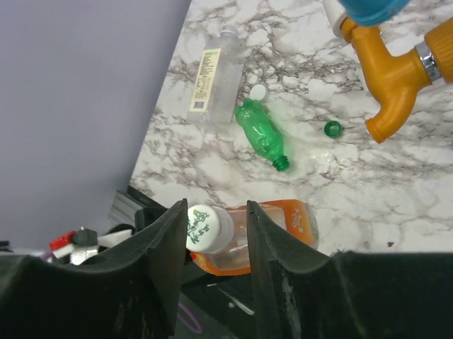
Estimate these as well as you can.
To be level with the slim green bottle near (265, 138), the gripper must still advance 30.4 cm.
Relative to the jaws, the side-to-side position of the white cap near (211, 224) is 0.5 cm to the left.
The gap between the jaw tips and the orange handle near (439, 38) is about 16.6 cm.
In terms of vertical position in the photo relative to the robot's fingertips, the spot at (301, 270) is further down.
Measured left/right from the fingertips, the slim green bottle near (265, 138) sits 7.6 cm to the right.
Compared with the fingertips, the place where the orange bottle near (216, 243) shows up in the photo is lower.
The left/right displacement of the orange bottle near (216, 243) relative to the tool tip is 0.2 cm to the left.
